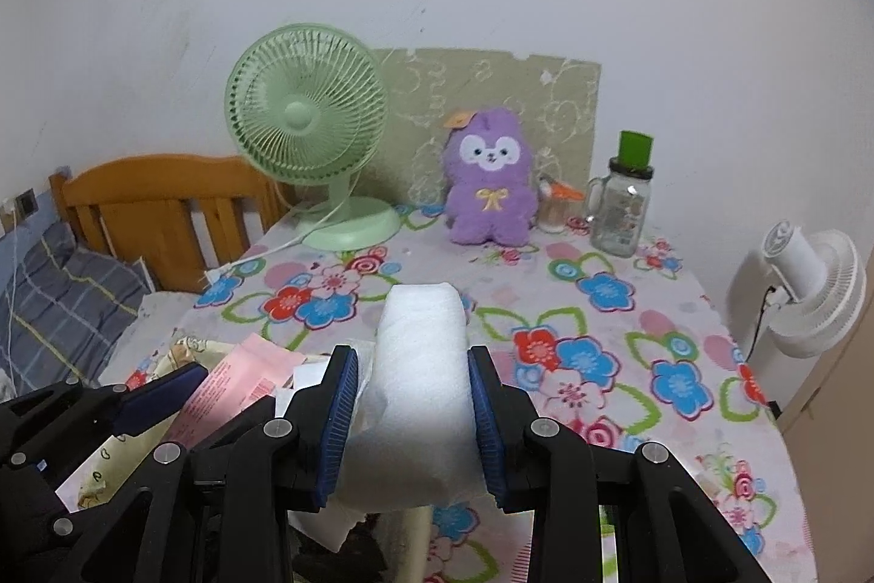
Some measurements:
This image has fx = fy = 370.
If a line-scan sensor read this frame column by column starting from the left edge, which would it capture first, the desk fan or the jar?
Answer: The desk fan.
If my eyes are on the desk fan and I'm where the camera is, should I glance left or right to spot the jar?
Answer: Right.
